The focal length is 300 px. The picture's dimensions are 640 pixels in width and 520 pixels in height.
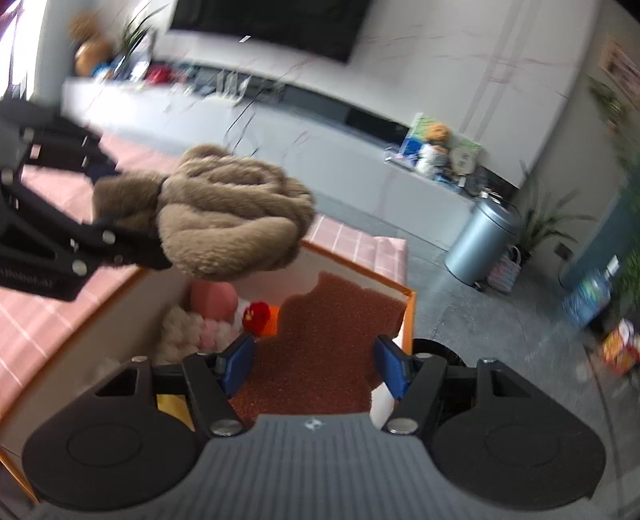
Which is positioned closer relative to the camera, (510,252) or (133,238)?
(133,238)

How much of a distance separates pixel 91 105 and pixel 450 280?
2627 mm

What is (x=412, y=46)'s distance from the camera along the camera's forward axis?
1178 mm

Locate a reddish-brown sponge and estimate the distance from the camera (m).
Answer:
(336, 340), 0.141 m

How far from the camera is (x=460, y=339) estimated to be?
3.531 feet

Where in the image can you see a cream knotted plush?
(180, 332)

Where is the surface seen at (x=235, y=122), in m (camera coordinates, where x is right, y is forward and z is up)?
(-0.425, 1.413, 0.782)

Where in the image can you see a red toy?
[258,314]

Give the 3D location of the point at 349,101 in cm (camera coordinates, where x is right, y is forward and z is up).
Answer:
(18.0, 145.1, 92.4)

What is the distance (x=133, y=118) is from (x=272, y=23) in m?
1.058

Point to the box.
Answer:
(410, 320)

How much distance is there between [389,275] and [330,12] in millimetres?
1440

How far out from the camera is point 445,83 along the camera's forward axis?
1248 millimetres

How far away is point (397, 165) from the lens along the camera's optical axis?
139.4 centimetres

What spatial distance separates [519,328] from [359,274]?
1.422 metres

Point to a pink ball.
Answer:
[212,300]

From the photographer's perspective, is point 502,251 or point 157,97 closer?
point 502,251

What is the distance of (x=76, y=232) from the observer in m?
0.102

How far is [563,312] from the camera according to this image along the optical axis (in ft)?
5.057

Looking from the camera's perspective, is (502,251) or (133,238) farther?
(502,251)

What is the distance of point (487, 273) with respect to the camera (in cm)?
134.6

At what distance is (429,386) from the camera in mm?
79
